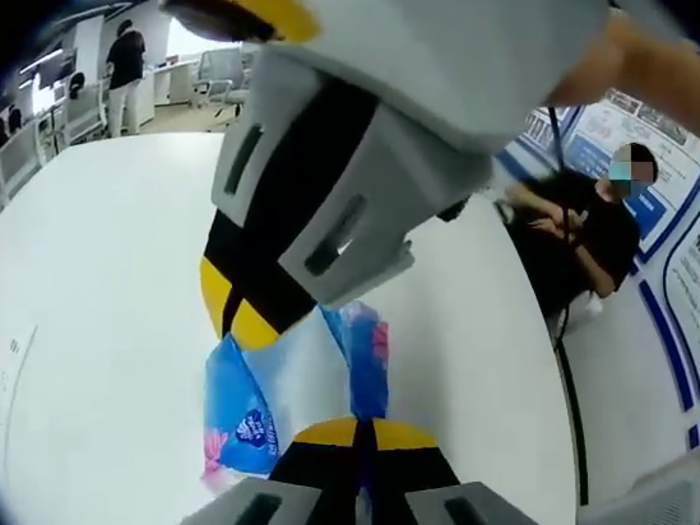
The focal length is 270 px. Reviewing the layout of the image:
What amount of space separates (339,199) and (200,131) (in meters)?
2.983

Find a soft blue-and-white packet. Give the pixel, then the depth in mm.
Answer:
(281,376), 169 mm

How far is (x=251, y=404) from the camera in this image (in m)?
0.104

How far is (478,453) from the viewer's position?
14.8 centimetres

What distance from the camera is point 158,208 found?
0.861ft

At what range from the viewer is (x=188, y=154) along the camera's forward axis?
0.366 metres

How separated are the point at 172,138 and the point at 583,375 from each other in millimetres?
1972

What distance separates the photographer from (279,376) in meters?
0.169

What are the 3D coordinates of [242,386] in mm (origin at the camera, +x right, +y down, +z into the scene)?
(-51, 56, 108)

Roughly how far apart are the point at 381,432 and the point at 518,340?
22.5 cm

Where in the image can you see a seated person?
(597, 223)

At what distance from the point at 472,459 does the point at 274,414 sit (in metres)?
0.148

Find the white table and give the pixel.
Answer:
(87, 282)

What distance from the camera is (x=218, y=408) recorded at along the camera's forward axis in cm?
10.6

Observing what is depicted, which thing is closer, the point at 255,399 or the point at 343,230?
the point at 343,230

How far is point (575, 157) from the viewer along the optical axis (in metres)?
1.358

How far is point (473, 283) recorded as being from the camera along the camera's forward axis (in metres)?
0.281

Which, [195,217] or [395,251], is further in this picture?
[195,217]

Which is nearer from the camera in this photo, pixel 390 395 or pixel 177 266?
pixel 390 395

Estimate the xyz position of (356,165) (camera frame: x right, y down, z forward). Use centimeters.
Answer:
(0.1, -2.5, 6.5)
